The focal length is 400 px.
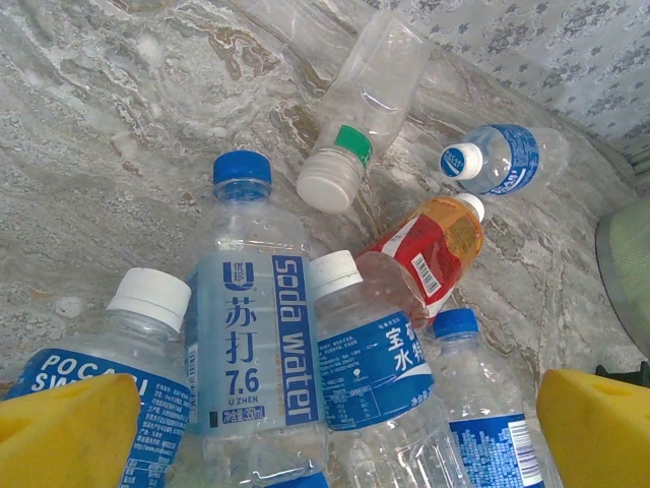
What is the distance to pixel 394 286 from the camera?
230 millimetres

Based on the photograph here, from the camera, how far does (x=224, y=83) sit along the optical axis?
27.9 centimetres

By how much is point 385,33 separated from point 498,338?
26.2 cm

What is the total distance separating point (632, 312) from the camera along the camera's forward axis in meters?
0.449

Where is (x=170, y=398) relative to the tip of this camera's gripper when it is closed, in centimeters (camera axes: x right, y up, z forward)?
(-6.0, -2.1, 5.2)

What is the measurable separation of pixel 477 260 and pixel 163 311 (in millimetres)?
282

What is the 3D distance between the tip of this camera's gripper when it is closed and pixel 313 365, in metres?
0.090

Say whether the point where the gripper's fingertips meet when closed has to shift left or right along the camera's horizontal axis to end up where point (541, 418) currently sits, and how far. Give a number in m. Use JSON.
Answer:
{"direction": "right", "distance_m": 0.048}

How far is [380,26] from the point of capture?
0.973 feet

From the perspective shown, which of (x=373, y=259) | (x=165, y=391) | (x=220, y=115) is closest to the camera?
(x=165, y=391)

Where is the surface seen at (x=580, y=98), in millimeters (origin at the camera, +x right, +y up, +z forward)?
(372, 217, 585)

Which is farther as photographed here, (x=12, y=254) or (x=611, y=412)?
(x=12, y=254)

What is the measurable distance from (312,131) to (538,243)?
27.9 centimetres

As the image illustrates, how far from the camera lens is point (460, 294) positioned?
13.10 inches

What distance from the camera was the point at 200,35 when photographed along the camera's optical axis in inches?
11.11

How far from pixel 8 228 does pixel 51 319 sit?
0.156 feet

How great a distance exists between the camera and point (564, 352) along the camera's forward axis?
38.2cm

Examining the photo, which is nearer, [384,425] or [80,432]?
[80,432]

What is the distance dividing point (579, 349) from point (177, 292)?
399 millimetres

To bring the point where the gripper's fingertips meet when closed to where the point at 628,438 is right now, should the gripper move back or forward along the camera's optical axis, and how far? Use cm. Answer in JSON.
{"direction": "back", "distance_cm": 2.8}

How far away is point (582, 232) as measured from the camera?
1.609 feet

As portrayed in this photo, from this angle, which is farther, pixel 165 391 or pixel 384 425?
pixel 384 425

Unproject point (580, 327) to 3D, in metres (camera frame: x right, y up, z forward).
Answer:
(0.262, -0.087, 0.412)

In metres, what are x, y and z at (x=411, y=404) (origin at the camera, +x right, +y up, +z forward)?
(0.040, -0.078, 0.194)

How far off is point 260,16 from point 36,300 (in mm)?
265

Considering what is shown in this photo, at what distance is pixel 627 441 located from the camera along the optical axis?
6.5cm

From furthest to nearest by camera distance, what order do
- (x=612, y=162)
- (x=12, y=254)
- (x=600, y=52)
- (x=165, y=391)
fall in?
(x=612, y=162) → (x=600, y=52) → (x=12, y=254) → (x=165, y=391)
